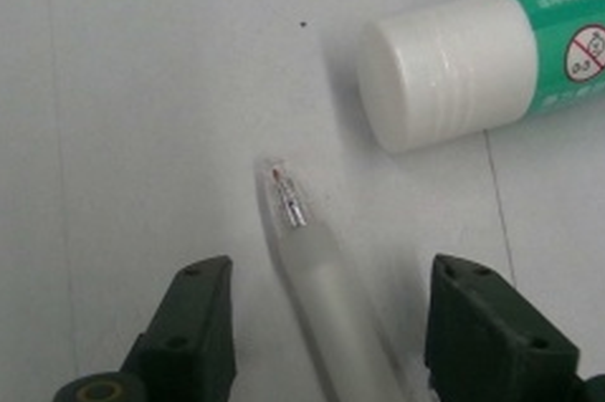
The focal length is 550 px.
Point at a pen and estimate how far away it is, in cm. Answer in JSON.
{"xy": [330, 302], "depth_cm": 11.0}
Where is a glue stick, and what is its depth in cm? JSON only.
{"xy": [482, 61], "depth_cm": 9.7}
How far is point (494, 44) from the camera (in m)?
0.097
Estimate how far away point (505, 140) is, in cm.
12.0
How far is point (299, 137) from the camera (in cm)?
11.9
